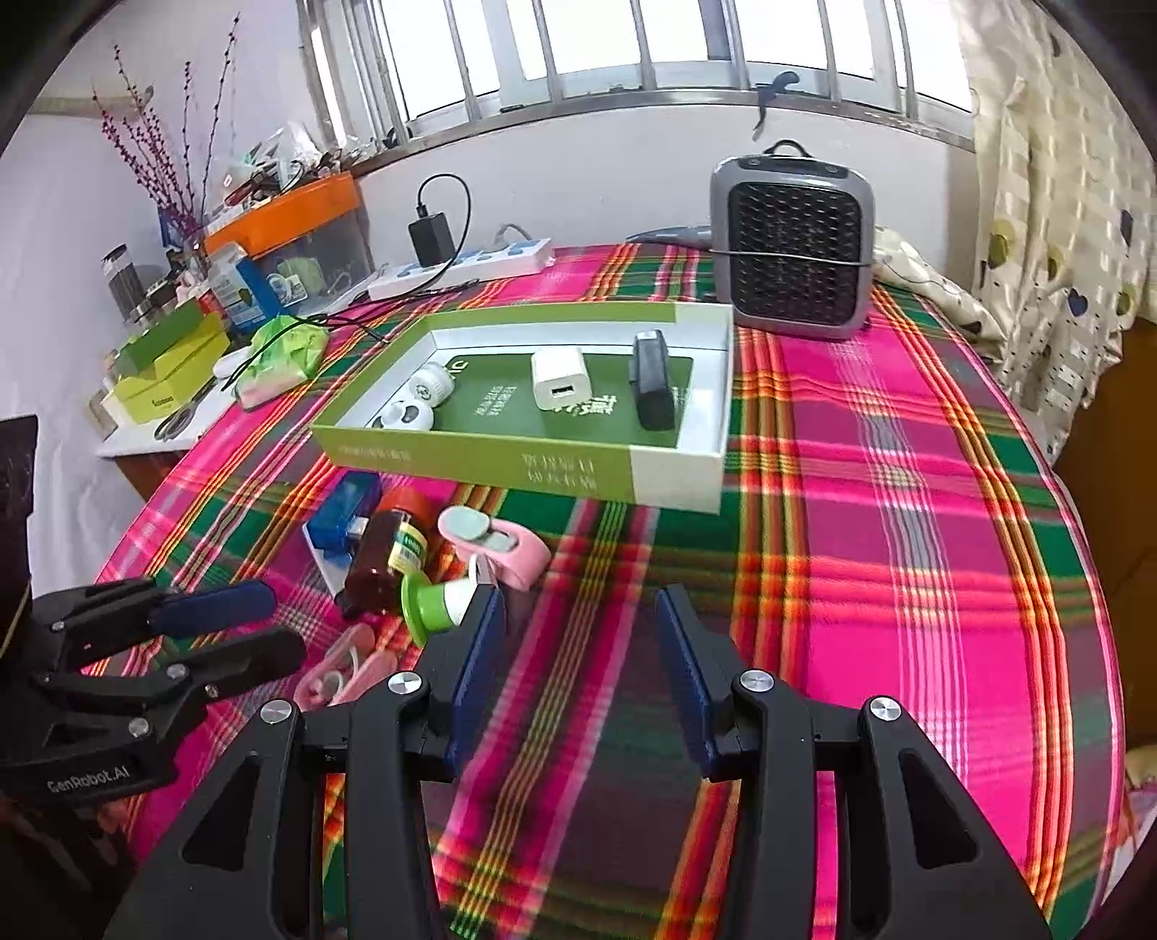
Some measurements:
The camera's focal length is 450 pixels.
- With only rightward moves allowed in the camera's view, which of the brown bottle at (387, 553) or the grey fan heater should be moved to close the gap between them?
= the brown bottle
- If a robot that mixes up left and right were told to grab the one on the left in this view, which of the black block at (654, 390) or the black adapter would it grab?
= the black block
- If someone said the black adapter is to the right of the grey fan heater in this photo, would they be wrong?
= yes
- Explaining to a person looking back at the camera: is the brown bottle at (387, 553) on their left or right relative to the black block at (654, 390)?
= right
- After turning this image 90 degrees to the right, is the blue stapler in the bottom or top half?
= top
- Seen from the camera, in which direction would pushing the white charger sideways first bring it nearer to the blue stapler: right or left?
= left
